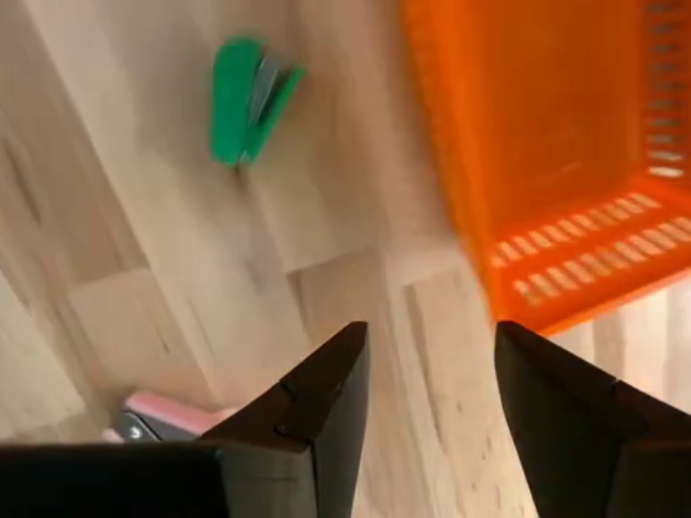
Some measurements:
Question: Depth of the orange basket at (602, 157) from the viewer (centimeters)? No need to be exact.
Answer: It's about 20 cm away.

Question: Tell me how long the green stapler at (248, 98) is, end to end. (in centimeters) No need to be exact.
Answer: It measures roughly 4 cm.

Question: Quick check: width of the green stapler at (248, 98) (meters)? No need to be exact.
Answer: 0.02 m

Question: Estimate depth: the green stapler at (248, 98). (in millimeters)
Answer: Roughly 141 mm.

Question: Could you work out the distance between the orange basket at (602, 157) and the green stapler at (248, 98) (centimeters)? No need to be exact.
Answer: 14 cm

